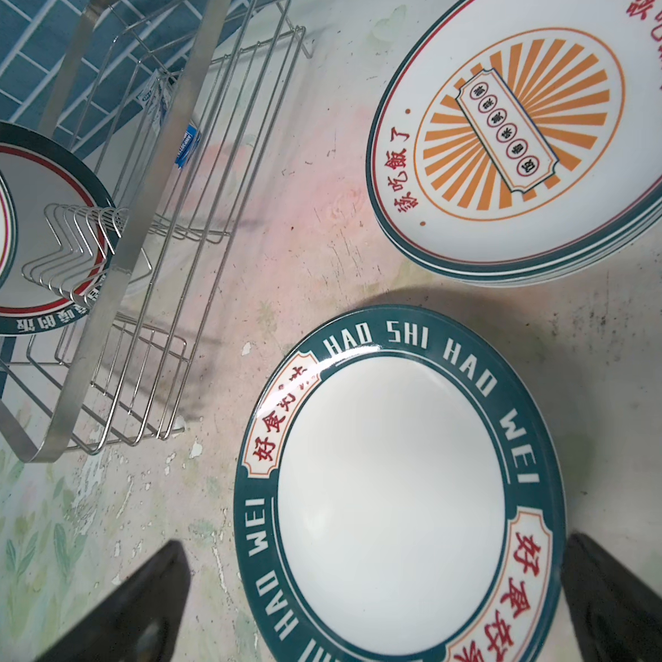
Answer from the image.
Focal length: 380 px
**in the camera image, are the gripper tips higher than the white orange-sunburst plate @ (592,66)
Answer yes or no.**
No.

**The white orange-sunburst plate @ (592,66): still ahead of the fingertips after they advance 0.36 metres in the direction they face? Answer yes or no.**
No.

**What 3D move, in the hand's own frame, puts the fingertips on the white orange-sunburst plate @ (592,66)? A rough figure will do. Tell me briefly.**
Shift 5 inches right, 5 inches up and 7 inches forward.

